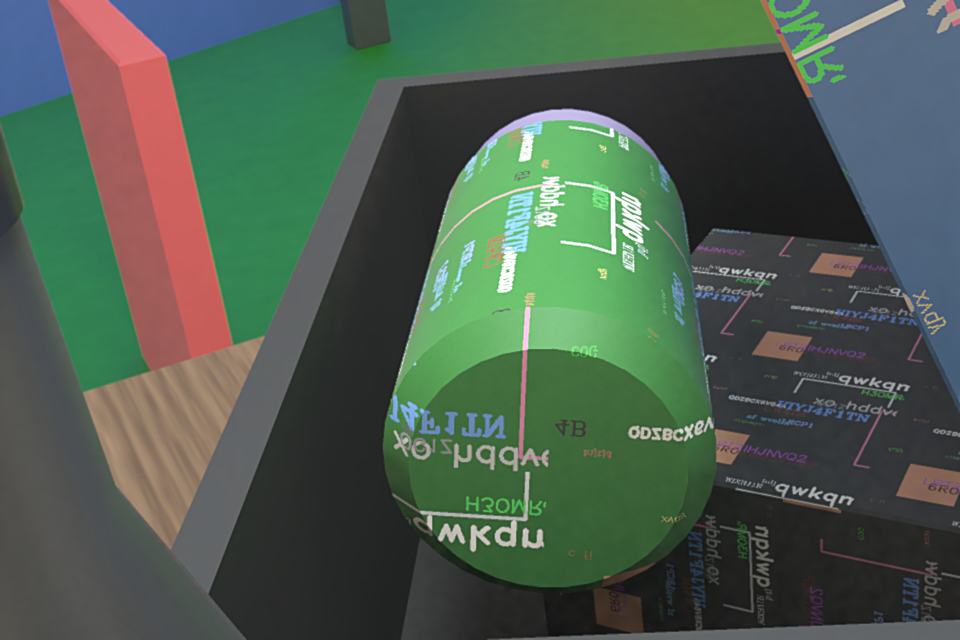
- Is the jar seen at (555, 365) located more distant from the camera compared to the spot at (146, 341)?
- no
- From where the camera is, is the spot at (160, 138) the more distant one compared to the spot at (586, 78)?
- yes
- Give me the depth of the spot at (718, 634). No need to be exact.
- about 211 mm
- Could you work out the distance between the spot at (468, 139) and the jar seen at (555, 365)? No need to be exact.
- about 221 mm
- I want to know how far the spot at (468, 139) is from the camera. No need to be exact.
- about 475 mm
